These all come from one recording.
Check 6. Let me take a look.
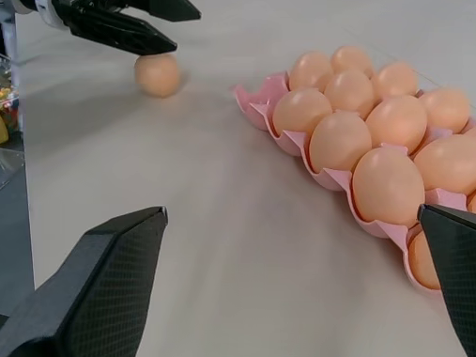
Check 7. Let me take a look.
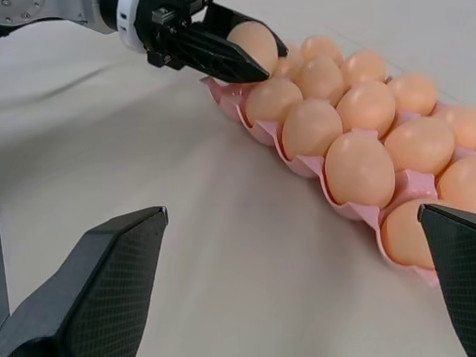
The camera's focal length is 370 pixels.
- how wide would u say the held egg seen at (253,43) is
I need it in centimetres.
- 3.7 cm.
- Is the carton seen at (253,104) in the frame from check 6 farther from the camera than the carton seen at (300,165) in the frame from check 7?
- Yes.
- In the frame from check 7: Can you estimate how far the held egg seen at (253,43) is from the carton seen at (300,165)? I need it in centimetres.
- 9.6 cm.
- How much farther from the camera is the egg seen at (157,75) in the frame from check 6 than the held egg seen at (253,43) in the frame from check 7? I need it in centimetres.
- 6.5 cm.
